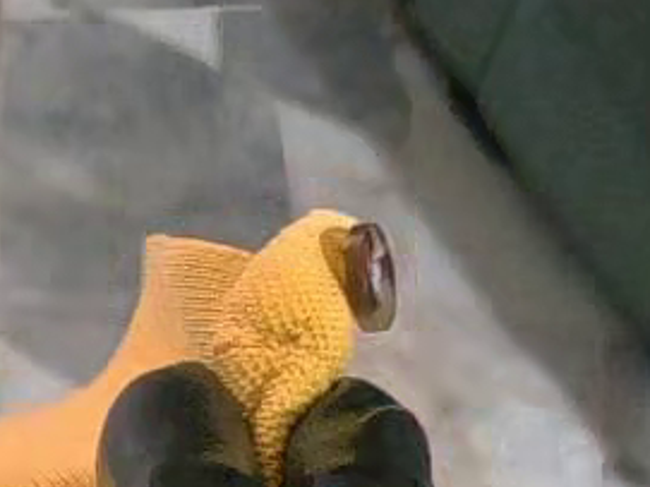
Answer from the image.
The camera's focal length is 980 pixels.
1. In three-dimensional space, how far apart are point (365, 257) and point (195, 109)? Round it.
100 centimeters
2. In three-dimensional space, how far apart are point (521, 397) and point (32, 382)? Round it.
47 centimeters
3. In three-dimensional space, how far apart are point (617, 147) and point (274, 409)? Round it.
92 centimeters
4. Camera distance of point (274, 447)? Round it.
9 centimeters
5. Report the depth value at point (365, 257). Round it.
9 centimeters
6. Which one is less deep in the scene, point (521, 397) or point (274, 409)?
Point (274, 409)
